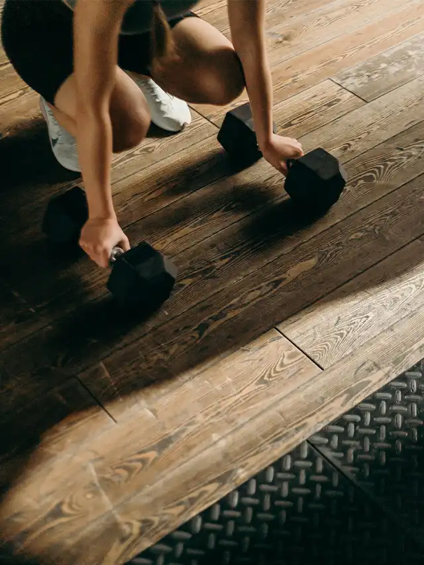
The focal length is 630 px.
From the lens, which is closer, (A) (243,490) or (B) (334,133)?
(A) (243,490)

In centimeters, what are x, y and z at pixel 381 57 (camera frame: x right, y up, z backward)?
(54, 72, -202)

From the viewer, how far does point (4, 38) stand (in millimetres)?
1438

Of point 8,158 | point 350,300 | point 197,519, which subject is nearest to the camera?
point 197,519

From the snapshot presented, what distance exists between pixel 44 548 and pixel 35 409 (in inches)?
10.8

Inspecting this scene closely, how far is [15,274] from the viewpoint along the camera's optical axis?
147 centimetres

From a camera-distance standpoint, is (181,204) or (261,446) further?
(181,204)

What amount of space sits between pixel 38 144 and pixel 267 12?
0.96m

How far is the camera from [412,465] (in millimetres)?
1162

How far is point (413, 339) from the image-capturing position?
4.40 feet

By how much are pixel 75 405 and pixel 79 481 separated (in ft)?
0.54

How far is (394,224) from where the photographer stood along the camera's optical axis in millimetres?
1562

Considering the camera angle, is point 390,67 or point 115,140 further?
point 390,67

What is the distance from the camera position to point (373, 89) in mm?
1921

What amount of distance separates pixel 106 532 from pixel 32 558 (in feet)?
0.42

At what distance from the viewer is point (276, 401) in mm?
1250

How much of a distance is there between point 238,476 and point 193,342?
312 millimetres

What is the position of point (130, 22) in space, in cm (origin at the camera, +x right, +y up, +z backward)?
(-16, 52, -127)

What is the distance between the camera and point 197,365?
1.31 metres

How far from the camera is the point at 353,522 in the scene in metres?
1.09

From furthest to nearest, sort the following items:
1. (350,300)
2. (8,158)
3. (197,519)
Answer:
(8,158)
(350,300)
(197,519)

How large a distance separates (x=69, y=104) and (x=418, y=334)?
2.99 ft

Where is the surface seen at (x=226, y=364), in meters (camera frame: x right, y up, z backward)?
(0.03, -0.17, -1.31)
